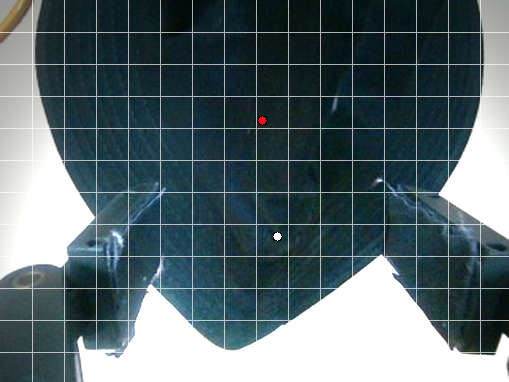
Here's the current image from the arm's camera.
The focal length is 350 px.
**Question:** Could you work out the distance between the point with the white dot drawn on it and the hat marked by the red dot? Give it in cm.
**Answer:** 6.0cm

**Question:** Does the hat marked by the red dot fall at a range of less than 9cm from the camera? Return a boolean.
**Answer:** false

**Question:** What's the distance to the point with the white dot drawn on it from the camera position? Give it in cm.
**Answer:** 17.3cm

